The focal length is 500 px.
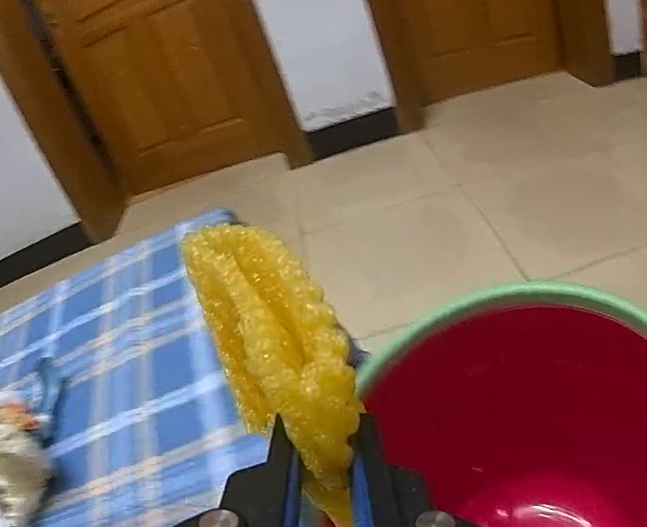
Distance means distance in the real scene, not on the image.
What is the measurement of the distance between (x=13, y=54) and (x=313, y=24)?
3.702 feet

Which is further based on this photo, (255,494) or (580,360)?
(580,360)

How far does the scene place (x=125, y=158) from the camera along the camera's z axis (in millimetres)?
2111

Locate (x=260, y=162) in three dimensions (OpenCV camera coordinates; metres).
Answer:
(-0.261, -0.422, 2.048)

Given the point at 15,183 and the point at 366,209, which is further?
the point at 15,183

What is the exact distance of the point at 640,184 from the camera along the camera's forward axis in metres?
1.215

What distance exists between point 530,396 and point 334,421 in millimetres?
303

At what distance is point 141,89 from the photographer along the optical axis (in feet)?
6.315

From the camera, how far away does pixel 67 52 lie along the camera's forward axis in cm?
181.4

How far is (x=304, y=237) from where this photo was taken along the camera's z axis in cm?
149.0

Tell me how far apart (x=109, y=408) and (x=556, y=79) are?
2199 millimetres

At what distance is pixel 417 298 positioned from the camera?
113.8cm

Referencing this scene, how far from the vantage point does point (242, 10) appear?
154.2cm

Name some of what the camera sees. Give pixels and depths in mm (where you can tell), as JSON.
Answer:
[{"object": "yellow foam net sleeve", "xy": [276, 347]}, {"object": "pale tiled floor", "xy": [604, 193], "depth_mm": 1231}]

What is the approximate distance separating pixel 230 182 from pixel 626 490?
183.8cm

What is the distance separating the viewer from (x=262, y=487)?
0.285 feet

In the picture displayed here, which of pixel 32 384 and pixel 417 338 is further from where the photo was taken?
pixel 32 384

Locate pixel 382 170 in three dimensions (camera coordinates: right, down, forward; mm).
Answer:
(200, -317, 1678)
